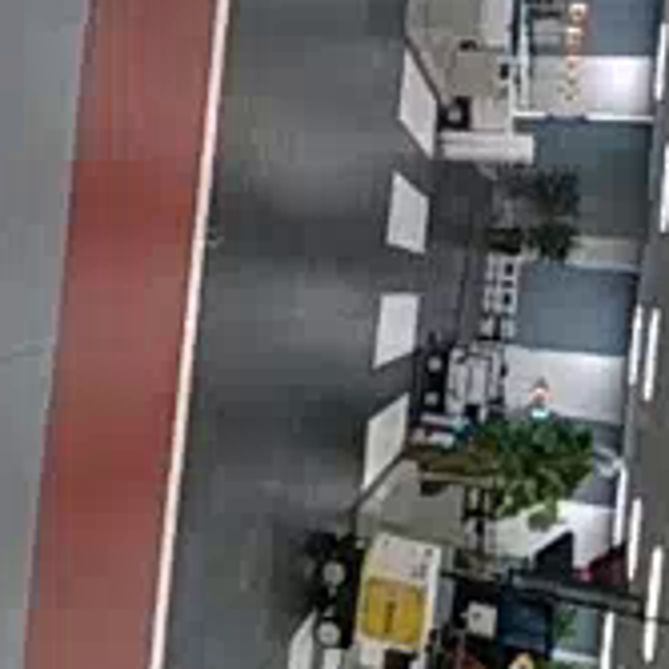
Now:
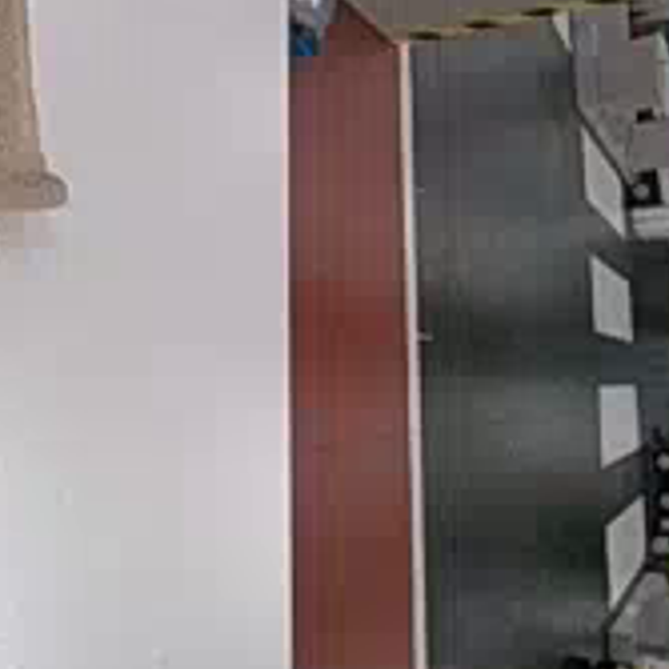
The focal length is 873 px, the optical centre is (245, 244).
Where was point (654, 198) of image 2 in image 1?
[465, 122]
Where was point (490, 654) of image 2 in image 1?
[239, 530]
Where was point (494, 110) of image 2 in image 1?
[317, 25]
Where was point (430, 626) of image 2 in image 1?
[183, 505]
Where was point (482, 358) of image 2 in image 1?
[269, 258]
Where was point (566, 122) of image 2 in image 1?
[391, 40]
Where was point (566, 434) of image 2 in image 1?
[344, 333]
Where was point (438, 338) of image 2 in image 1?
[227, 235]
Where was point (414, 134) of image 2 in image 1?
[228, 44]
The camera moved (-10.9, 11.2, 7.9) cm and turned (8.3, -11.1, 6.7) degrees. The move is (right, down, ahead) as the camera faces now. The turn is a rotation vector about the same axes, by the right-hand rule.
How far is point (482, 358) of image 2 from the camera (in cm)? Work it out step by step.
In image 1: (269, 258)
Lens distortion: small
With the camera's turn undone = (269, 258) rotated by (-8.3, 11.1, -6.7) degrees = (452, 375)
Parallax in x = 452 − 482 = -30 px
Pixels from centre = 452 − 245 = 207 px
Depth = (focal length × move right − pixels from centre × move ahead) / parallax = (873 × (-10.9) − 207 × 7.9) / (-30) = (-9515.7 − 1635.3) / (-30) = -11151 / (-30) = 371.7 cm
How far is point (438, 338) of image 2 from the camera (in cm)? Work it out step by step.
In image 1: (227, 235)
Lens distortion: small
With the camera's turn undone = (227, 235) rotated by (-8.3, 11.1, -6.7) degrees = (405, 355)
Parallax in x = 405 − 438 = -33 px
Pixels from centre = 405 − 245 = 160 px
Depth = (focal length × move right − pixels from centre × move ahead) / parallax = (873 × (-10.9) − 160 × 7.9) / (-33) = (-9515.7 − 1264) / (-33) = -10779.7 / (-33) = 326.7 cm
